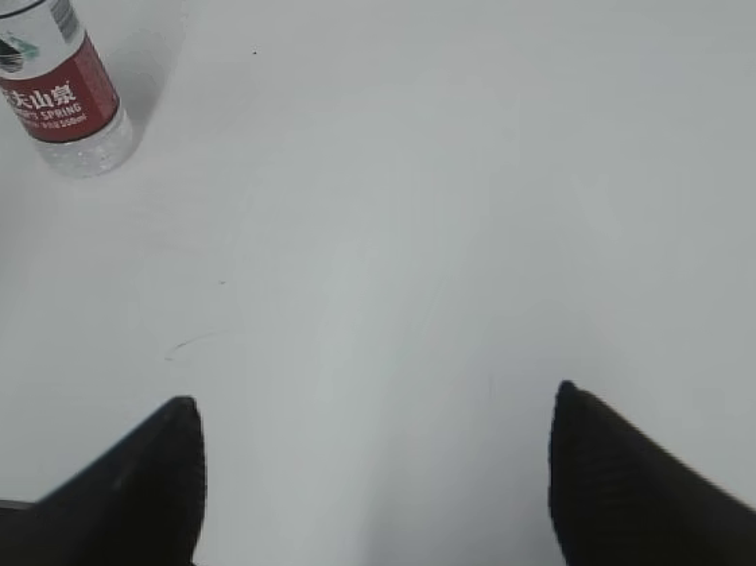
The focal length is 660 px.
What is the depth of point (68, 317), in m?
0.399
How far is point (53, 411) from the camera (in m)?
0.365
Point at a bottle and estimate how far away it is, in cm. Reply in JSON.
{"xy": [50, 88], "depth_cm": 40.2}
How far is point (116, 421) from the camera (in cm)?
35.9
